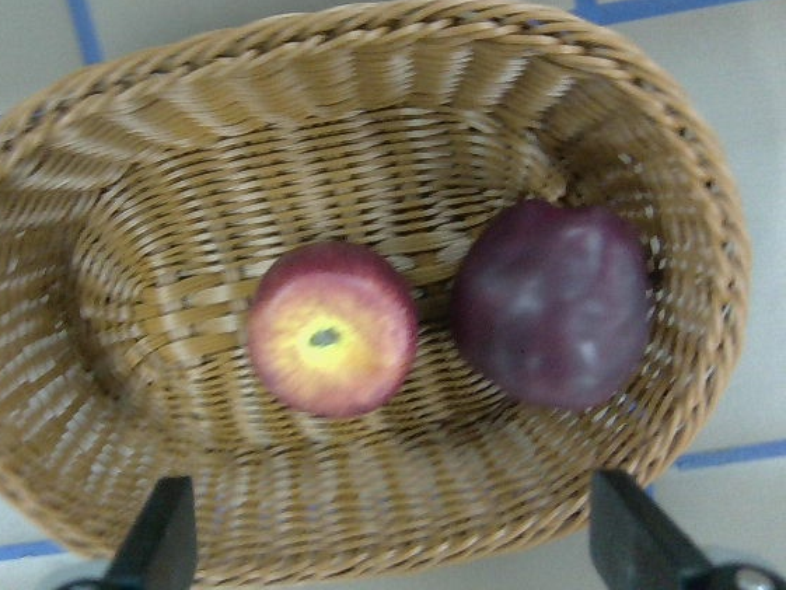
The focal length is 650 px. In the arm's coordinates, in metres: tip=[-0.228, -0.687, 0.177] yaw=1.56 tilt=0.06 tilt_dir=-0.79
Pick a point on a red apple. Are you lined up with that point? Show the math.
Red apple: pixel (332, 323)
Going straight down, the gripper lands at: (380, 363)
Gap right in the image ≈ -0.018 m
Gap up in the image ≈ 0.017 m
Image right, in the arm's axes = (cos(yaw), sin(yaw)) = (cos(1.56), sin(1.56)) = (0.011, 1.000)
Image up, in the arm's axes = (-sin(yaw), cos(yaw)) = (-1.000, 0.011)
Move = gap right * image right + gap up * image up = -0.018 * (0.011, 1.000) + 0.017 * (-1.000, 0.011) = (-0.017, -0.018) m
New position = tip + move = (-0.228, -0.687) + (-0.017, -0.018) = (-0.245, -0.705) m
Distance to move = sqrt((-0.017)^2 + (-0.018)^2) = 0.025 m
Lined up (within 0.02 m)? 0.025 >= 0.02, so no
